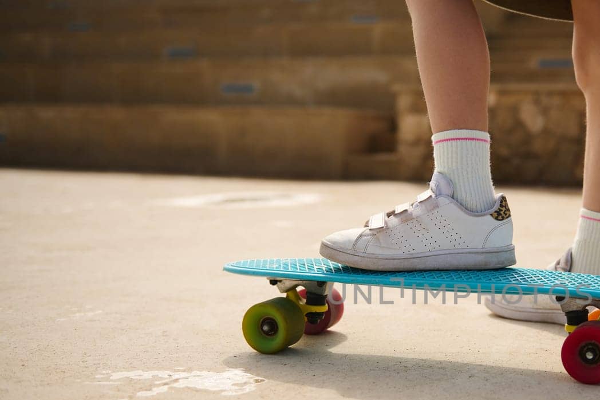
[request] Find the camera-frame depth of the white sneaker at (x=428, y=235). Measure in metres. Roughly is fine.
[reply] 1.36m.
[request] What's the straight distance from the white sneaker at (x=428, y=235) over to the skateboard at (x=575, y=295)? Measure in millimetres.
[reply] 188mm.
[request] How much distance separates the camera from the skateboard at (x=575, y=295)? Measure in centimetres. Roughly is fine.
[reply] 132cm.
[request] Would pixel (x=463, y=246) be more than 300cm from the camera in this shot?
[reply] No.
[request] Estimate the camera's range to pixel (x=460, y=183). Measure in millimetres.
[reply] 1380mm.
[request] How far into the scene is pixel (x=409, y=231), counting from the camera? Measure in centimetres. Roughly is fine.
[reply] 136cm.
